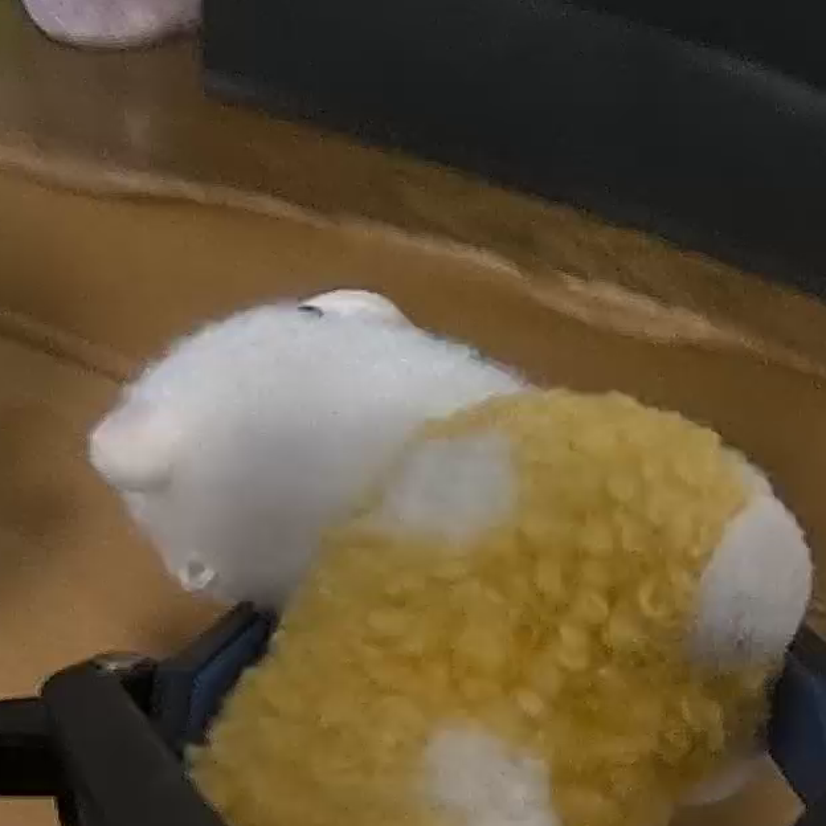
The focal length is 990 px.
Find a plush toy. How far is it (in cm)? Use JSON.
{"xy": [543, 605], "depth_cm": 9.9}
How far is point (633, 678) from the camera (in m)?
0.10
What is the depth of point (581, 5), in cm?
27.4
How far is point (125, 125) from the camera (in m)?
0.33
